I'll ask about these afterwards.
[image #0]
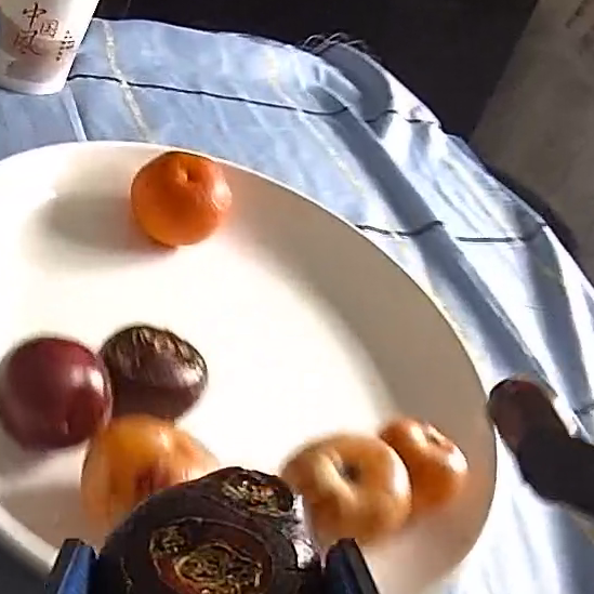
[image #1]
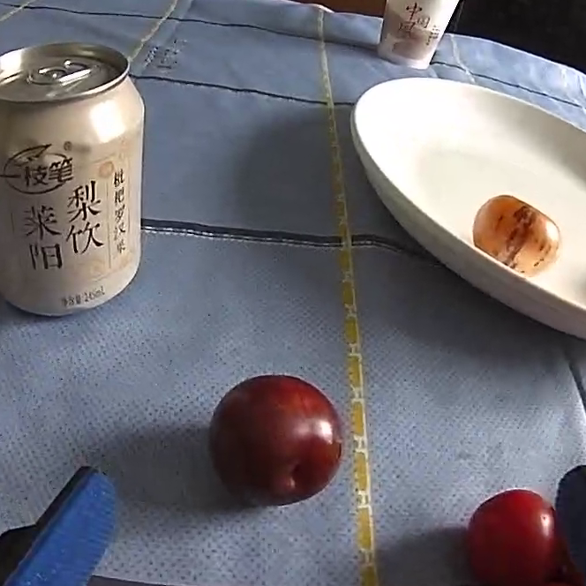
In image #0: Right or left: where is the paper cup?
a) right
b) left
b)
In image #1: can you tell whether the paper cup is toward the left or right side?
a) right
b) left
a)
